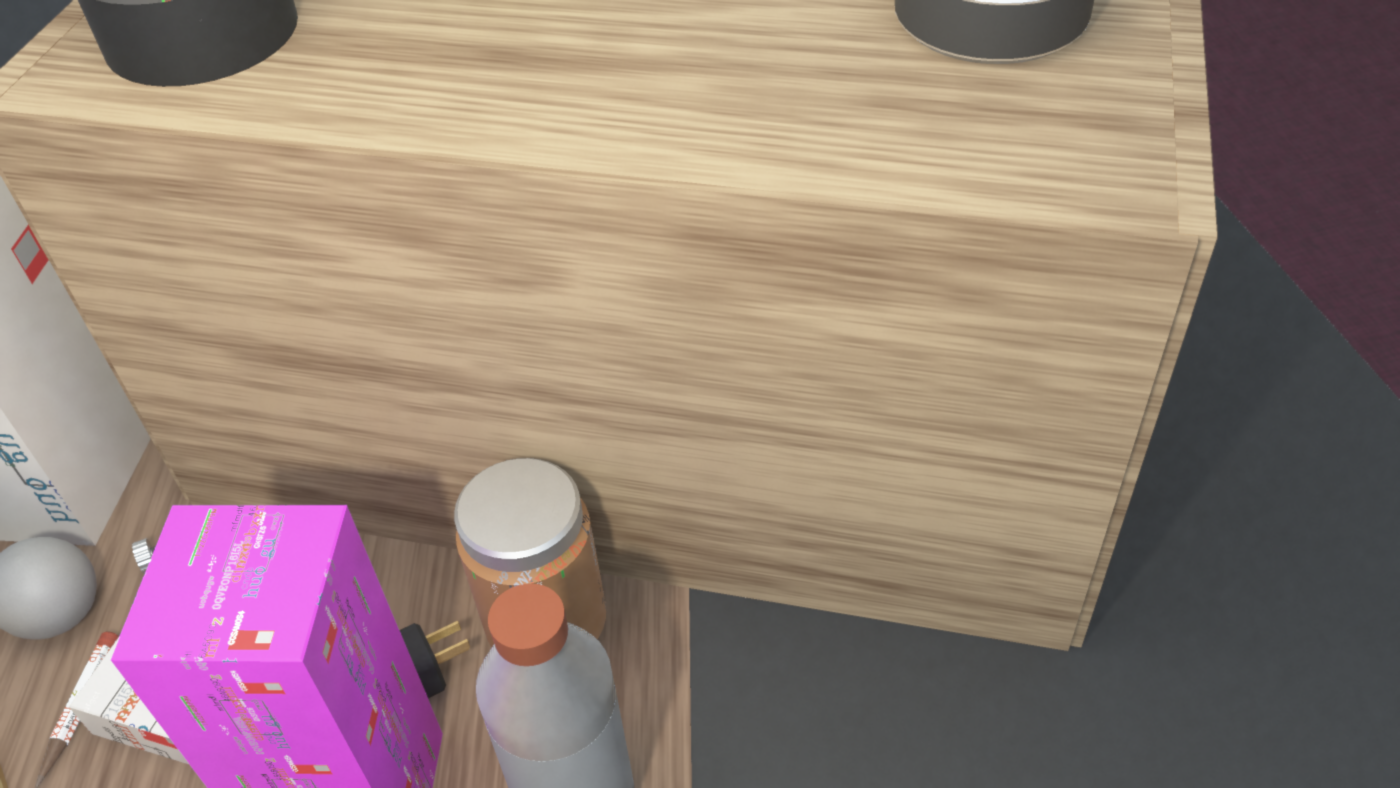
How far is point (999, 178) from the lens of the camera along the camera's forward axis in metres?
0.48

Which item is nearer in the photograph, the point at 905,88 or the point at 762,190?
the point at 762,190

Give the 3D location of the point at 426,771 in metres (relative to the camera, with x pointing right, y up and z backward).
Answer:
(-0.133, -0.183, -0.607)

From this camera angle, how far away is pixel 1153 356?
0.49 m

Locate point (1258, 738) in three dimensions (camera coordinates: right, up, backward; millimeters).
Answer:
(275, -169, -616)

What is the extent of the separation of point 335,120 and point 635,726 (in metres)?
0.33

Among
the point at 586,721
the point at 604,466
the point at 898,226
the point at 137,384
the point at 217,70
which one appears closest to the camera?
the point at 898,226

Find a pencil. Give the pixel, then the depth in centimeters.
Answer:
[68, 716], 64.5 centimeters

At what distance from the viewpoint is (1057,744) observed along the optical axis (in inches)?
24.36

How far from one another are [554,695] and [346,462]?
0.771 ft

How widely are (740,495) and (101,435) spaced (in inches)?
15.26

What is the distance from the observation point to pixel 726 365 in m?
0.55

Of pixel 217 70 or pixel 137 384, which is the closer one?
pixel 217 70

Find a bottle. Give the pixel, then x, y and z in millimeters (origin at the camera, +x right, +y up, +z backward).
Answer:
(550, 697), at (-60, -122, -502)

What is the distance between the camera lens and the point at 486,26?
1.873 ft

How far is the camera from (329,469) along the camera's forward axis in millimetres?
686

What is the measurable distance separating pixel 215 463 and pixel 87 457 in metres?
0.08

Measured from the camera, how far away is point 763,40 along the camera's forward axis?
0.55 m

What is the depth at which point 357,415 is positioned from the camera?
64.3cm
